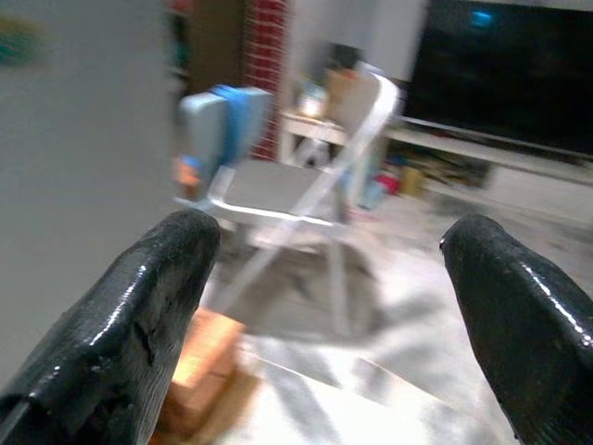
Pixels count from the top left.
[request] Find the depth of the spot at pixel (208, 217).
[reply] Relative to the camera, the spot at pixel (208, 217) sits at a depth of 0.102 meters.
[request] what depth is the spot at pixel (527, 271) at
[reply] From where the picture was taken, the spot at pixel (527, 271) is about 0.069 meters away.
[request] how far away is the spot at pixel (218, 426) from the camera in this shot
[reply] The photo places the spot at pixel (218, 426) at a depth of 0.830 meters.
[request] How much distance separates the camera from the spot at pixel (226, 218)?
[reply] The spot at pixel (226, 218) has a depth from the camera of 0.989 meters.
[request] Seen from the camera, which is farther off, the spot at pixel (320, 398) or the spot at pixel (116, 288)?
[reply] Looking at the spot at pixel (320, 398) and the spot at pixel (116, 288), the one further back is the spot at pixel (320, 398).
